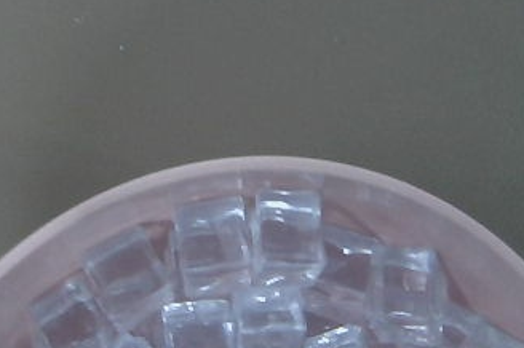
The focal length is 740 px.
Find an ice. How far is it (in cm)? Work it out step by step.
Position in the image: (288, 214)
Edge pixels: (253, 237), (320, 237)
Span in the image = 320 - 253 = 67 px
Real span ~ 2.0 cm
Depth = focal length * real span / span in the image = 740 * 2.0 / 67 = 22.1 cm
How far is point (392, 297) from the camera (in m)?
0.229
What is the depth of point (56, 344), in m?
0.222
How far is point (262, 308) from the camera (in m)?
0.228
